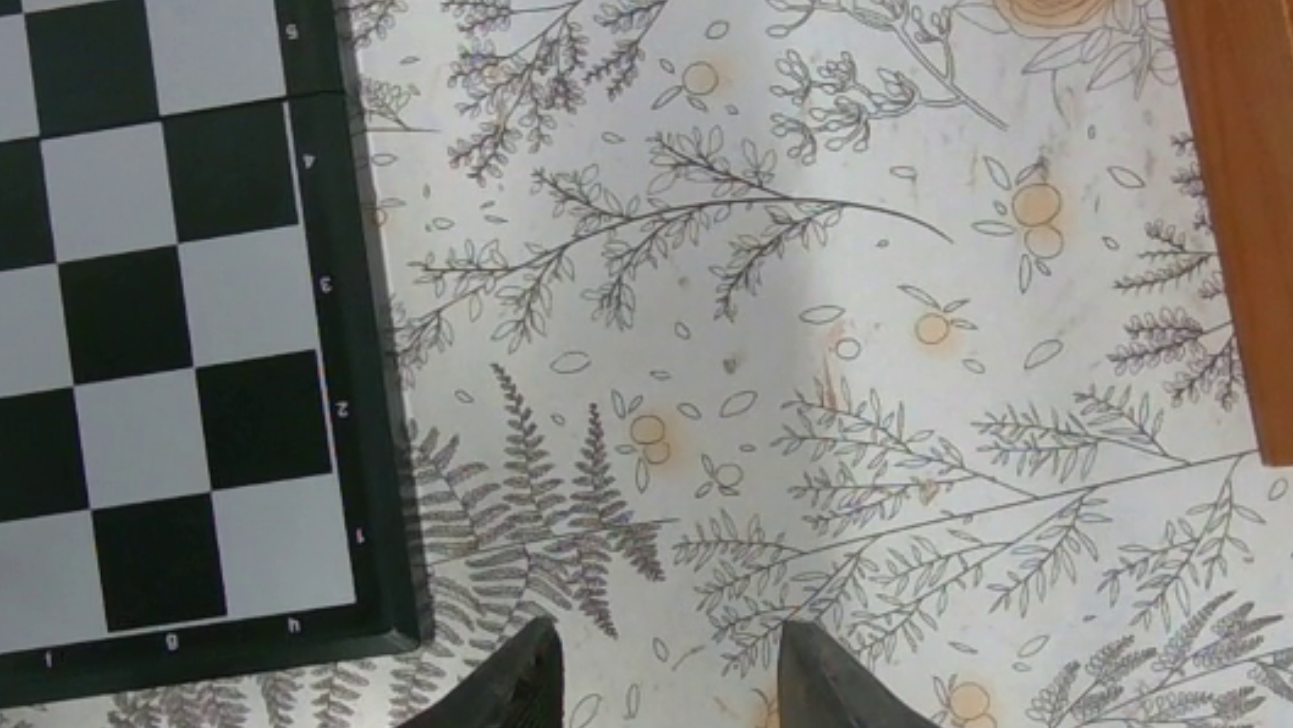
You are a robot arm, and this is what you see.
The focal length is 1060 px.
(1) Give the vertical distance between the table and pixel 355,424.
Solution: 0.7 in
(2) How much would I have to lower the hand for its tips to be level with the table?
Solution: 5.1 in
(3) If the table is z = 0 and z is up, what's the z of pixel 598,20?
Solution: 0.0 in
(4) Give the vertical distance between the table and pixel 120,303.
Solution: 0.7 in
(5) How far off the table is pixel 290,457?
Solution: 0.7 in
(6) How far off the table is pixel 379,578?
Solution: 0.6 in
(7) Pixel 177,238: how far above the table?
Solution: 0.7 in
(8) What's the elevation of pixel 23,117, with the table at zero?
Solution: 0.7 in
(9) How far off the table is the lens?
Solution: 10.9 in
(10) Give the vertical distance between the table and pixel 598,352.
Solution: 0.0 in
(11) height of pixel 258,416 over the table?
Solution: 0.7 in
